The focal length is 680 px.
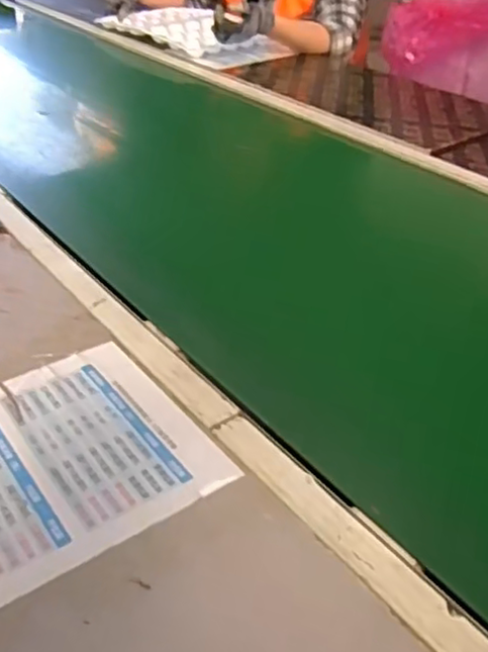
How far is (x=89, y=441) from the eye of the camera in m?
0.567

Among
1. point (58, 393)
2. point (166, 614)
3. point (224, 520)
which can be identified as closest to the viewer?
point (166, 614)

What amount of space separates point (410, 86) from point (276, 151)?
731mm

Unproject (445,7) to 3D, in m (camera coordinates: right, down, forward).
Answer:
(0.432, -0.709, 1.557)

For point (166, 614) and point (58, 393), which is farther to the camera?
point (58, 393)

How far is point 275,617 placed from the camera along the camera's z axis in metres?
0.467

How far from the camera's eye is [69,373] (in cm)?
63.8

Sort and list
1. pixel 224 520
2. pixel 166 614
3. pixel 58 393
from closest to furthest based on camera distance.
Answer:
pixel 166 614
pixel 224 520
pixel 58 393

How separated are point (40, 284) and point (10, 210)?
0.726 feet

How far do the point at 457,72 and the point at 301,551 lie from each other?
1409 millimetres

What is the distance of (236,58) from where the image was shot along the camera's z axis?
167.9 centimetres

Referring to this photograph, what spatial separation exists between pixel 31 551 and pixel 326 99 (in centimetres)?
115.0

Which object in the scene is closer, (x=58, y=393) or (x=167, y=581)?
(x=167, y=581)

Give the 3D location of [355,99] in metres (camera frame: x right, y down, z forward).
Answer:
(0.213, -0.460, 1.399)

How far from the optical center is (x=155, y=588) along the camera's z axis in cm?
46.7

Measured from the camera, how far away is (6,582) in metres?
0.453

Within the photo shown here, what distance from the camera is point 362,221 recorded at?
81.68 inches

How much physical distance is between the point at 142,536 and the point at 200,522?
4.5 cm

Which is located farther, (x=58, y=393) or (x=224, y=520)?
(x=58, y=393)

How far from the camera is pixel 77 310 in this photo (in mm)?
725

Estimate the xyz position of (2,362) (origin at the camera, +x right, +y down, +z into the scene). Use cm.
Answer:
(-23.8, 3.5, 63.3)

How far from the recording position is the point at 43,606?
445 mm

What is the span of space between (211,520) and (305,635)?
4.01 inches
